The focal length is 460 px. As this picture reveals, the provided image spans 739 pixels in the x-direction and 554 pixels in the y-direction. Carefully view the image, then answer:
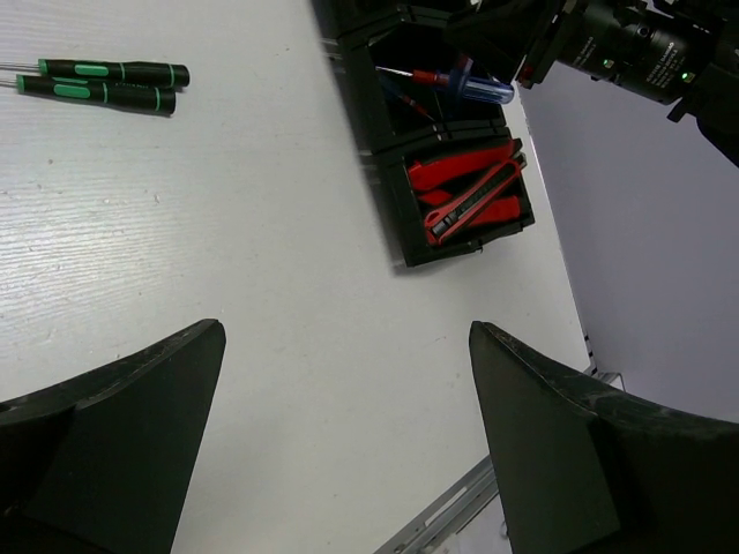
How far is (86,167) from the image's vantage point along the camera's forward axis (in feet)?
1.022

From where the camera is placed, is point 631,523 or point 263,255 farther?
point 263,255

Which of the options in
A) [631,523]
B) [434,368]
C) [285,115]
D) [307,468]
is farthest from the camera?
[434,368]

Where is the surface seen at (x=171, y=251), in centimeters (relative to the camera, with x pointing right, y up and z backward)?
(-14.3, 2.3, -34.1)

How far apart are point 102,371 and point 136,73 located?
1.008 feet

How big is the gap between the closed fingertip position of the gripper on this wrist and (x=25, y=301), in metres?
0.241

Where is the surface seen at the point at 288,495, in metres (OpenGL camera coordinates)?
(-0.060, -0.177, -0.372)

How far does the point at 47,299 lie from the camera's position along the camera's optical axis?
11.30 inches

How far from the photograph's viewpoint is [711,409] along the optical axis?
0.706m

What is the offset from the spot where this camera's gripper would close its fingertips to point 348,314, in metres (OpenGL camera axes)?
(-0.007, -0.015, -0.290)

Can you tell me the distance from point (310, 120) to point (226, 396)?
0.270 meters

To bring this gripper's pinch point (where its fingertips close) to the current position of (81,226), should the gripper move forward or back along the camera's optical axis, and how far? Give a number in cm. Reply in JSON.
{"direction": "forward", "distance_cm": 15.5}

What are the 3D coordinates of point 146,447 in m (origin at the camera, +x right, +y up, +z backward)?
(-0.048, -0.037, -0.100)

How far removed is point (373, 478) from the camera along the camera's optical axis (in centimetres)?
43.0

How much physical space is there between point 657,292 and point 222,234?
0.687 metres

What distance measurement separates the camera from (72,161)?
307 millimetres

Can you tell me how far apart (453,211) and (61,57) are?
36.0cm

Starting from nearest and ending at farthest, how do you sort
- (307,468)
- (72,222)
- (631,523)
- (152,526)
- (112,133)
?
(631,523) → (152,526) → (72,222) → (112,133) → (307,468)

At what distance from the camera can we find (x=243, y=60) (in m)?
0.406

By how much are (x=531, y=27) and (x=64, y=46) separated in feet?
1.158

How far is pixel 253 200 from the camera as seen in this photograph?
0.392m

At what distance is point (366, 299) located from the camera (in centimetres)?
45.8

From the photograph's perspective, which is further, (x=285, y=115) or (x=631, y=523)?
(x=285, y=115)

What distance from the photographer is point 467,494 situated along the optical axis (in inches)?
20.07

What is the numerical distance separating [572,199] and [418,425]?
0.521 meters

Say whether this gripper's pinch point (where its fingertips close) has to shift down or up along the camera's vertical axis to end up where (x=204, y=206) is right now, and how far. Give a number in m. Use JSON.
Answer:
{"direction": "up", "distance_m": 0.077}

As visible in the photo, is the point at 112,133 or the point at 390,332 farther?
the point at 390,332
